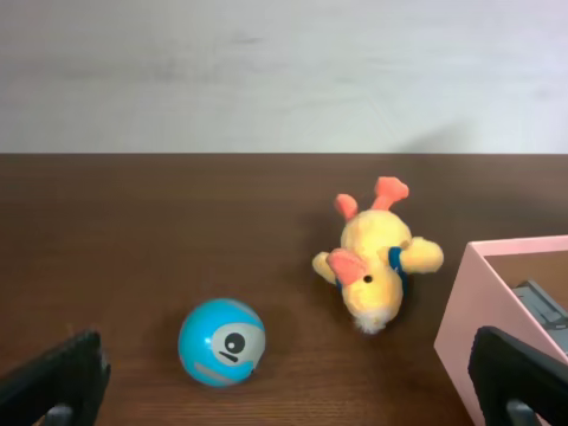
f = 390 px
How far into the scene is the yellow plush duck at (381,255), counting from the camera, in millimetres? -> I'd say 327 millimetres.
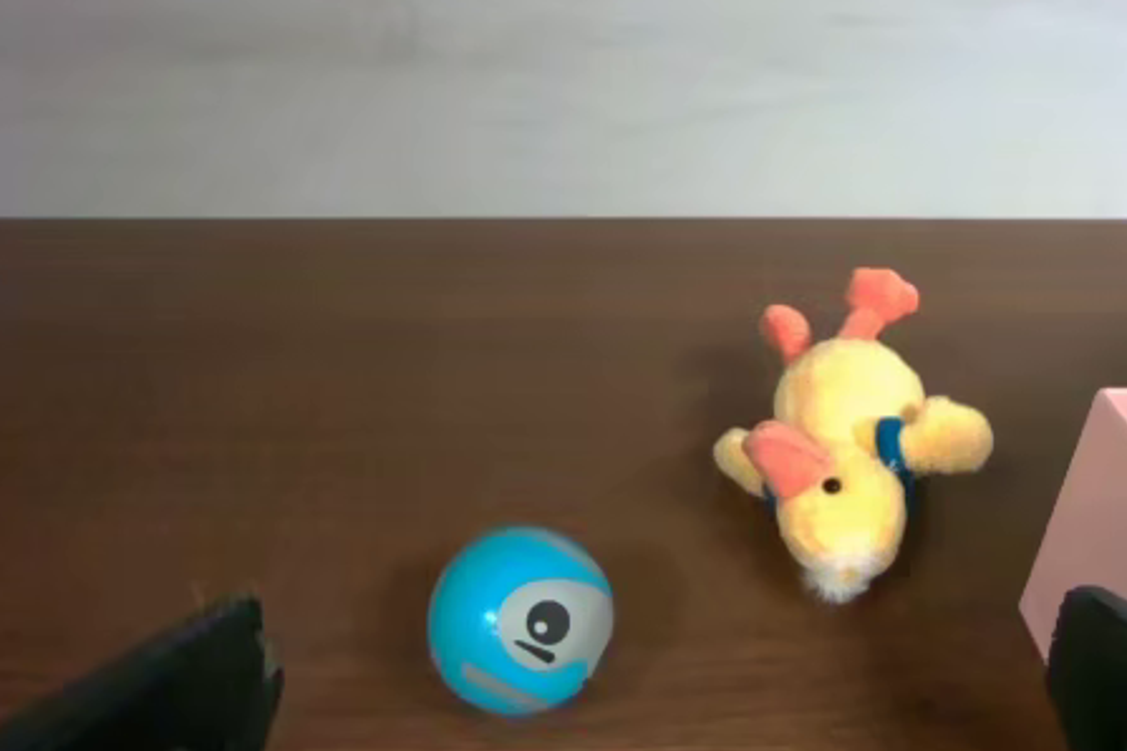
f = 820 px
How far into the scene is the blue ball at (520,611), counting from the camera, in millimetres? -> I'd say 240 millimetres.
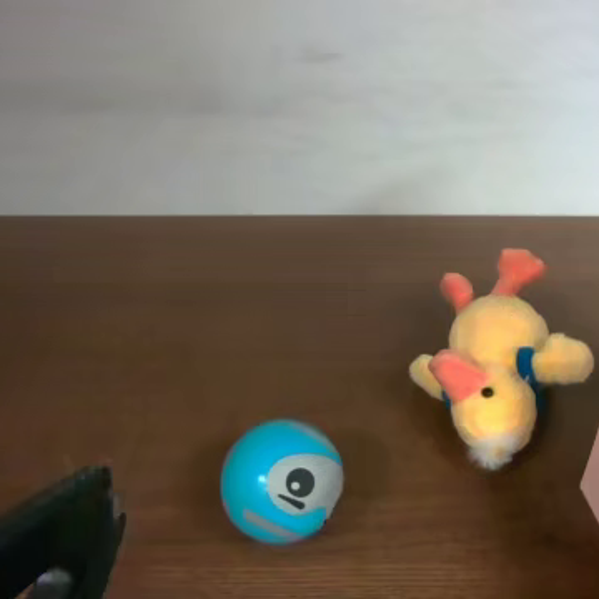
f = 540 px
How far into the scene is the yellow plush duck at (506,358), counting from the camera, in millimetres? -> I'd say 327 millimetres.
